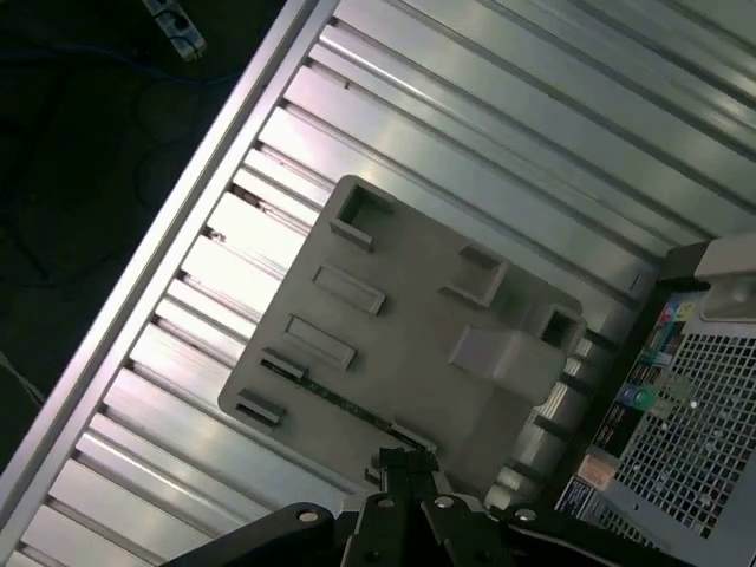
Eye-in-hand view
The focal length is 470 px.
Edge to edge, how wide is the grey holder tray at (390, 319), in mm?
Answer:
215
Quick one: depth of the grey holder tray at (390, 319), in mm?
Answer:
358
